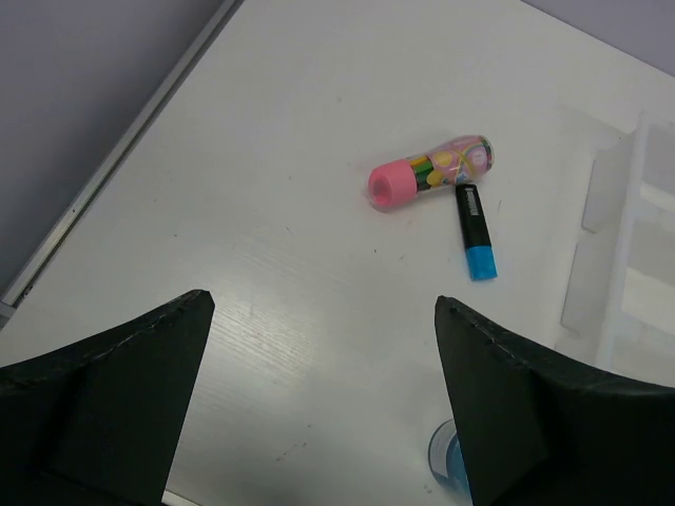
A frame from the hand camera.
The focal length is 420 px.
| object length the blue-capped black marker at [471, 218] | 10.4 cm |
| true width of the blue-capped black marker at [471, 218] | 2.7 cm |
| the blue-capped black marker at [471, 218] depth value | 43.1 cm |
